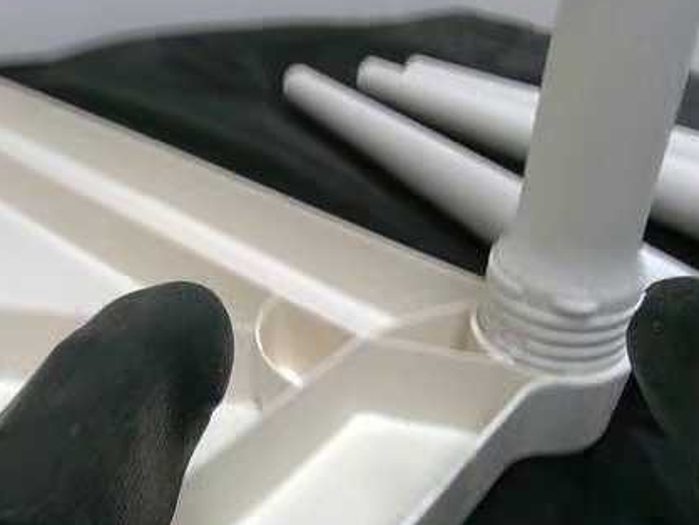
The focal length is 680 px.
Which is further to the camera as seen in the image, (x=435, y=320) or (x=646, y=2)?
(x=435, y=320)

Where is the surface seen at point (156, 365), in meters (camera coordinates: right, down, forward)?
(-0.021, 0.011, 0.075)

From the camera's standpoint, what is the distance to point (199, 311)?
0.302ft

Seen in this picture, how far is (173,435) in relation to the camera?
0.08 m

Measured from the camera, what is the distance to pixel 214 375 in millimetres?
94

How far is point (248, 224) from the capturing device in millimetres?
279

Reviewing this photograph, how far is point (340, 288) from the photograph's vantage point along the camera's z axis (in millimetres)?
257

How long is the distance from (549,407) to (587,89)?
0.09m

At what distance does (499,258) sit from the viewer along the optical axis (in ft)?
0.65

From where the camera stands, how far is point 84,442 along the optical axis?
2.46 inches

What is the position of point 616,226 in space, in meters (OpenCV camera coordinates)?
(0.072, -0.010, 0.179)

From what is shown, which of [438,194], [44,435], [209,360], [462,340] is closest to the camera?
[44,435]

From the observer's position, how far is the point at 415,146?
349mm

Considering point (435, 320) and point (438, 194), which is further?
point (438, 194)

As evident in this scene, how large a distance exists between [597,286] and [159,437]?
143mm

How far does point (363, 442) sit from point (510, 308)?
58mm

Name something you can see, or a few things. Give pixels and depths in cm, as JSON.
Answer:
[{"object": "socket", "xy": [566, 408], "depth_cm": 19.9}]

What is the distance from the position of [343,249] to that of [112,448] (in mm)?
192
